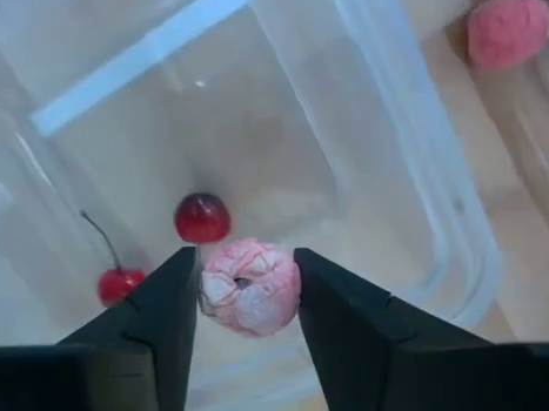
Q: Measure the gap from the fingertips to the pink berry @ column 249, row 287.
A: 17 mm in a straight line.
Q: What's the hand-relative offset to the tupperware @ column 408, row 164?
A: 75 mm right, 11 mm up and 71 mm forward to get there.
